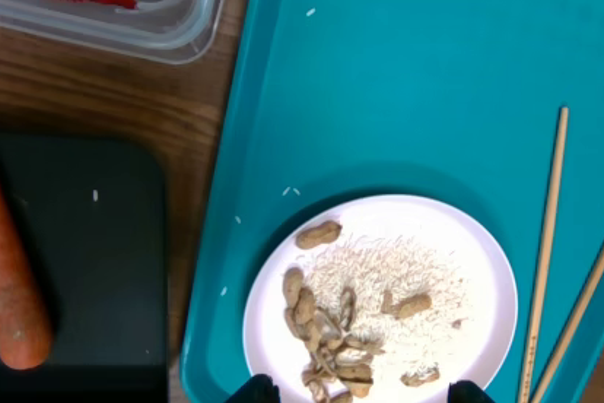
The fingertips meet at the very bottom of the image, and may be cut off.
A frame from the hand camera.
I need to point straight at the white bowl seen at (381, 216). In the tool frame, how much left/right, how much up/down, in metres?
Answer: right by 0.012 metres / down by 0.055 metres
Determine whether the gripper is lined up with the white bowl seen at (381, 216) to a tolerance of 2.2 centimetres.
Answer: no
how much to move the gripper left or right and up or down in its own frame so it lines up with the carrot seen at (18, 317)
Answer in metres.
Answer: left by 0.193 metres / down by 0.086 metres
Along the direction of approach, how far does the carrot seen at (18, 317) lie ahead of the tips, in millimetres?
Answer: around 143 millimetres
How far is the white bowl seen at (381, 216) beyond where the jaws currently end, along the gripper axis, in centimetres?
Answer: around 21.0 centimetres
